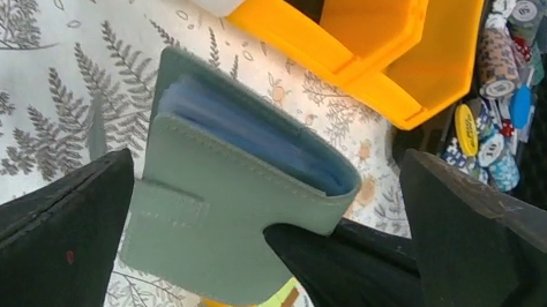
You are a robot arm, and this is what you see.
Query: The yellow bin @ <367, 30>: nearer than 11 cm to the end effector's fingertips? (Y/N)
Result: N
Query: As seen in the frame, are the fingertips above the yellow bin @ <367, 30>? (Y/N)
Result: N.
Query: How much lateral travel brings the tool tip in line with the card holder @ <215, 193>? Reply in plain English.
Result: From here, 2.0 cm left.
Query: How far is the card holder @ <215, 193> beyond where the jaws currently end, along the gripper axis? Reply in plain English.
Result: Around 0.7 cm forward.
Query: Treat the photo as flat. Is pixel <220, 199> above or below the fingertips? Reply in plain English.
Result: In the photo, pixel <220, 199> is below the fingertips.
